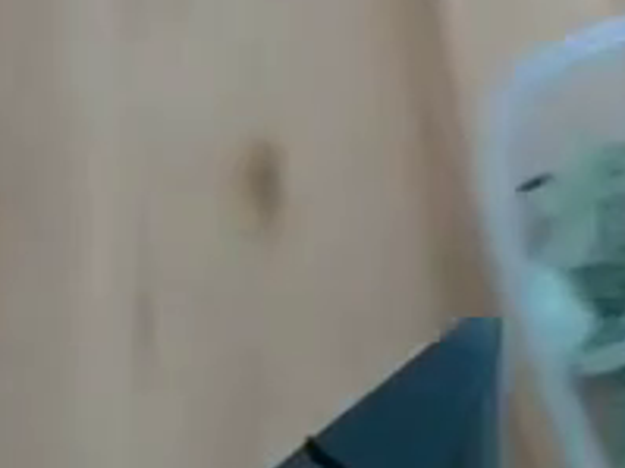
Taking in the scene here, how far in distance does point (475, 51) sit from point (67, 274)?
0.354 ft

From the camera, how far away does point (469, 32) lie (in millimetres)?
257

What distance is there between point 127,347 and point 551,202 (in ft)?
0.31

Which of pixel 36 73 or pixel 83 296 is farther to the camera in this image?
pixel 36 73

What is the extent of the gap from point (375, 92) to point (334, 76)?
0.036 ft

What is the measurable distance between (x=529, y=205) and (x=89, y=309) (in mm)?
98

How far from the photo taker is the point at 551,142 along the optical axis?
244 mm

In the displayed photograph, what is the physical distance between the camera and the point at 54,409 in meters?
0.23

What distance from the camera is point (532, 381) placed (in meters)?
0.22

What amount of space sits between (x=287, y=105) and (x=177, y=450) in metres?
0.08

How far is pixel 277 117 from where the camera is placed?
251 millimetres

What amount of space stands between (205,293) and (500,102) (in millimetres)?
83

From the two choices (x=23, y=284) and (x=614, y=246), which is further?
(x=23, y=284)

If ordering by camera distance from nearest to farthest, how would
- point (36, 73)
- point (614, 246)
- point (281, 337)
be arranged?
1. point (614, 246)
2. point (281, 337)
3. point (36, 73)

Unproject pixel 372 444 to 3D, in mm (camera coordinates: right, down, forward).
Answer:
(5, 15, 76)

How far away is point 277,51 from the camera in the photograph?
10.19 inches

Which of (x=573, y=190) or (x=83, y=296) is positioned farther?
(x=83, y=296)

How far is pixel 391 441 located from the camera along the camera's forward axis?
0.252 ft

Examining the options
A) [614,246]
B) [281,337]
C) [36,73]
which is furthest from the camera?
[36,73]

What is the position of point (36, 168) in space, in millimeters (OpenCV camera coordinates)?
(-60, -15, 250)

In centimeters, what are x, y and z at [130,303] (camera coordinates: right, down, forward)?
(-3.7, 1.5, 23.5)

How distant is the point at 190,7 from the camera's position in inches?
10.45

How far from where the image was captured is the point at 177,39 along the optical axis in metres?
0.26
